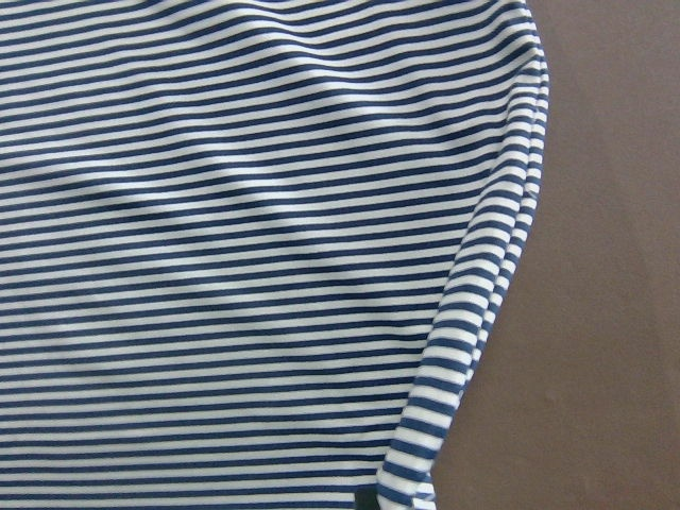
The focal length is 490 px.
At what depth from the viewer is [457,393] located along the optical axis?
179 mm

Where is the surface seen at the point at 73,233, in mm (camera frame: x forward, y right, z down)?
(242, -132, -10)

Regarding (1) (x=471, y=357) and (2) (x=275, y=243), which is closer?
(1) (x=471, y=357)

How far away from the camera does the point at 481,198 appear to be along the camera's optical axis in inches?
8.32

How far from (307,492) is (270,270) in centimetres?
9.5

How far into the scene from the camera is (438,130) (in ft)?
0.725

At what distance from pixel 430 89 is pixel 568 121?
2.41 inches

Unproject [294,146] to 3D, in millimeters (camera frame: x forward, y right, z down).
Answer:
(233, -22, -51)

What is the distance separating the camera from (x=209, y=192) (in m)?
0.234

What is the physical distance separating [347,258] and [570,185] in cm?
9.9

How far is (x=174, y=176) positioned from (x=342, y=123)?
8.5 cm

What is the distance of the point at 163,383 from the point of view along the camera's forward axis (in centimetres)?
22.7

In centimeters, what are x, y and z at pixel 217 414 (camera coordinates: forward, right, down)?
(22.0, -5.6, 7.2)

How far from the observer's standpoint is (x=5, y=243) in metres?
0.246

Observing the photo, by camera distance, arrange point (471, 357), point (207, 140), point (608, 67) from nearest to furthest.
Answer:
point (471, 357)
point (608, 67)
point (207, 140)

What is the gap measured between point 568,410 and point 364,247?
0.109m

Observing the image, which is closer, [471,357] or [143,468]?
[471,357]

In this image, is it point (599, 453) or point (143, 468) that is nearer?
point (599, 453)

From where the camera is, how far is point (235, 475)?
21.2 centimetres

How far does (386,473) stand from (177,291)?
124mm

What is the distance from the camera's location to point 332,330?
21.6 cm

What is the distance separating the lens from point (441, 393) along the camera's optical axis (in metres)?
0.178

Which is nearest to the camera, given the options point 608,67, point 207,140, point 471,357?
point 471,357
